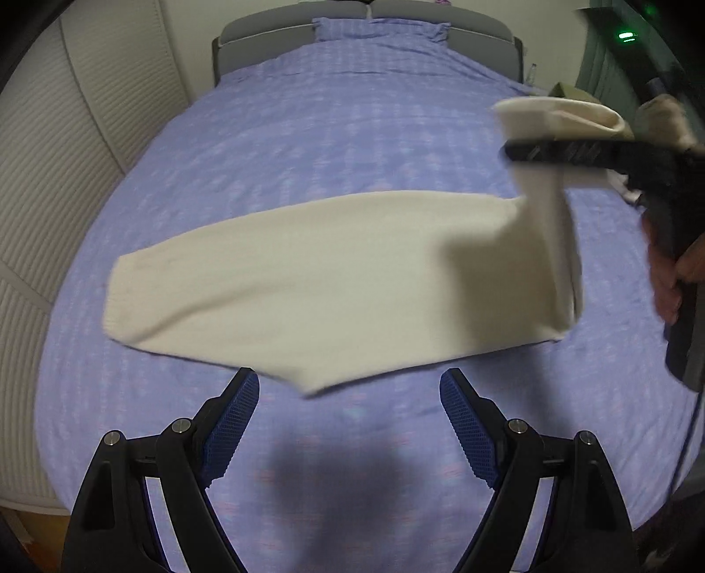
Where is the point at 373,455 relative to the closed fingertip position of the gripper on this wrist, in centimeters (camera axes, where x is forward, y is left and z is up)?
(11.2, -2.6, -12.3)

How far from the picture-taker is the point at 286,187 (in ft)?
1.35

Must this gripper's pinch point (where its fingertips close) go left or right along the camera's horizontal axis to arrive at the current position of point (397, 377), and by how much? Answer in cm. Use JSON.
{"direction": "right", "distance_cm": 5.2}

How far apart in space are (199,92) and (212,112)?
1315 millimetres

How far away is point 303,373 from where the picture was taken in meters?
0.26

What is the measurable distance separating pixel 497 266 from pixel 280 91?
87.3 cm

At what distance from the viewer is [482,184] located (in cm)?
40.8

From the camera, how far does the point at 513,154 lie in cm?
14.8

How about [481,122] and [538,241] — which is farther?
[481,122]

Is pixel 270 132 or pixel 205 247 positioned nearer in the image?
pixel 205 247

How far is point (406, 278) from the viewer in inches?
12.41

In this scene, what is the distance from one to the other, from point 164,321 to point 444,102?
838mm

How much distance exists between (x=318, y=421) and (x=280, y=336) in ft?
0.33

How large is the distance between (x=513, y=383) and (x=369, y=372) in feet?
0.55

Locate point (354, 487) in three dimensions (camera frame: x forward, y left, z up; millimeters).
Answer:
(228, -5, -190)

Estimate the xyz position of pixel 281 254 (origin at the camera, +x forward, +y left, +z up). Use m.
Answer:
(0.341, 0.087, 0.059)

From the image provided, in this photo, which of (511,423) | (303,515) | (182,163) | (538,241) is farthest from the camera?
(182,163)

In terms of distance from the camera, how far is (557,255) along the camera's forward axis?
189 millimetres

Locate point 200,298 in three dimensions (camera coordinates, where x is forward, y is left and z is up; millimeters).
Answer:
(320, 195, 2)

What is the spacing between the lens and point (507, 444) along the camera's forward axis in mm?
65

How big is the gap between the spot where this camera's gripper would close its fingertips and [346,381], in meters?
0.15

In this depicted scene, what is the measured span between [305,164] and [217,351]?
0.35 meters

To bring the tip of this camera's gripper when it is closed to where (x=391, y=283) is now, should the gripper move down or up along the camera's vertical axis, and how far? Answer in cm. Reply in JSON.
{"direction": "up", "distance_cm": 5.4}

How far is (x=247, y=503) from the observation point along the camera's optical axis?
21.9cm

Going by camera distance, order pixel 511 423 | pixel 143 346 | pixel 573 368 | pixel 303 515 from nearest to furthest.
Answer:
pixel 511 423 < pixel 303 515 < pixel 573 368 < pixel 143 346

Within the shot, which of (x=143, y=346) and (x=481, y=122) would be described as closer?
(x=143, y=346)

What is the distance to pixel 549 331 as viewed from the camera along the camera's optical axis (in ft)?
0.91
